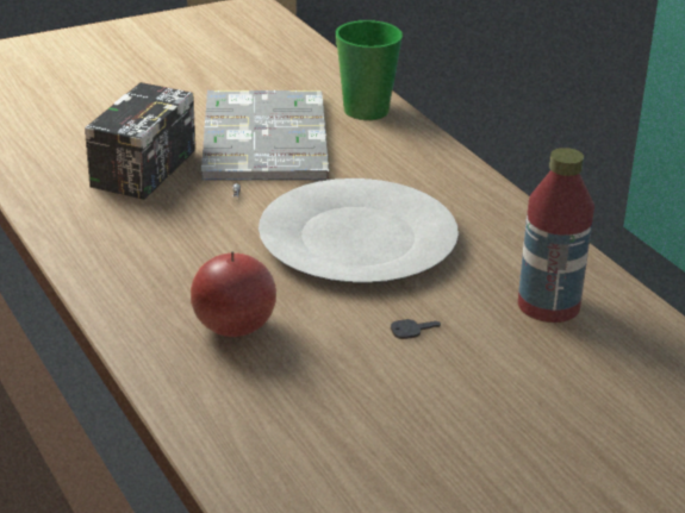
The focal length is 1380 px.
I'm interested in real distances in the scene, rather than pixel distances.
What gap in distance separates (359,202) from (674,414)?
447mm

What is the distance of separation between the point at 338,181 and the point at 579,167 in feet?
1.135

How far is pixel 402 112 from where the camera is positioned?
5.601ft

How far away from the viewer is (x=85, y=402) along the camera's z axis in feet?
8.770

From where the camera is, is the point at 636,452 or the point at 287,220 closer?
the point at 636,452

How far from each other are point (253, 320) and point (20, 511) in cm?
64.2

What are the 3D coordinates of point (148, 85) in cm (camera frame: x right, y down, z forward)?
(-22.1, -19.5, 158.2)

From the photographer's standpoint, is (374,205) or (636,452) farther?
(374,205)

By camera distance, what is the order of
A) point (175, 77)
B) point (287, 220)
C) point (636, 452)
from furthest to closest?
point (175, 77) → point (287, 220) → point (636, 452)

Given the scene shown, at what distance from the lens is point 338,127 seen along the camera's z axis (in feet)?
5.472

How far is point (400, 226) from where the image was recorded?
146.8 cm

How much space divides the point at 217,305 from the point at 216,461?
6.50 inches

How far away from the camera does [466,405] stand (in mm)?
1219

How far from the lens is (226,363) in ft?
4.146

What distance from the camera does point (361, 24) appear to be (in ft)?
5.533

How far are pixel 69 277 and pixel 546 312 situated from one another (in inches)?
18.52

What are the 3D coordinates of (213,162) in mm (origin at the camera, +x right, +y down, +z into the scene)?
(-145, -106, 1561)

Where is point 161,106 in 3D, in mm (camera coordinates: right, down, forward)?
(-200, -166, 1537)

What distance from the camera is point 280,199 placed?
149.1cm

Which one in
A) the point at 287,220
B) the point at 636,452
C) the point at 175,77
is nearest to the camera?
the point at 636,452

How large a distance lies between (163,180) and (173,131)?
0.181 ft

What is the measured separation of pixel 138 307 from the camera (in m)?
1.337
